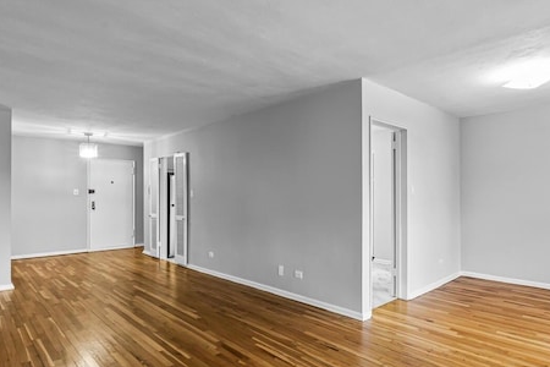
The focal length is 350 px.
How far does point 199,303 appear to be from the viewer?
4.43 m

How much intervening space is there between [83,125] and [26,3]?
4546 millimetres

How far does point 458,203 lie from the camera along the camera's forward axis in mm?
5527

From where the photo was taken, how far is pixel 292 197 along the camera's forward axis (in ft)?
14.9

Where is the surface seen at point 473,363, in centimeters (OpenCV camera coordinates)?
(161, 146, 259)

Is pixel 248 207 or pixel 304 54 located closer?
pixel 304 54

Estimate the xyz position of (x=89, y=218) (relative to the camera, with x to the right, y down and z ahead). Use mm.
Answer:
(-4342, 863, 8719)

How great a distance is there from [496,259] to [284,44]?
4.66 m

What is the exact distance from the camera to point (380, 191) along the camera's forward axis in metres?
6.80

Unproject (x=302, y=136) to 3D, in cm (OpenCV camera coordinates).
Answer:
(37, -59, 446)

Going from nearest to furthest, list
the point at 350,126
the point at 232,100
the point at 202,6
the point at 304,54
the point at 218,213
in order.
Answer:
the point at 202,6 → the point at 304,54 → the point at 350,126 → the point at 232,100 → the point at 218,213

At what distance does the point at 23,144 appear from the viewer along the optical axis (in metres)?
8.07

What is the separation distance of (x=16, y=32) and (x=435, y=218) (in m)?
5.03

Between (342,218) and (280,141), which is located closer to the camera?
(342,218)

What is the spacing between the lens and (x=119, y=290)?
5172 mm

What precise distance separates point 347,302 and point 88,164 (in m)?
7.39

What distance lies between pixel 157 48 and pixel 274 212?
2.52 m

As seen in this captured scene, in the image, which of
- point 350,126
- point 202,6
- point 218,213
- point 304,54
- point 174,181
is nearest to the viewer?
point 202,6

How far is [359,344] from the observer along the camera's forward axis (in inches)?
120

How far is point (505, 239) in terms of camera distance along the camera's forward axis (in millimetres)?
4986

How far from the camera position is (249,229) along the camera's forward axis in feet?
17.3

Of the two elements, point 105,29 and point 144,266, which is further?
point 144,266

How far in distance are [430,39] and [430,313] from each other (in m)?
2.89
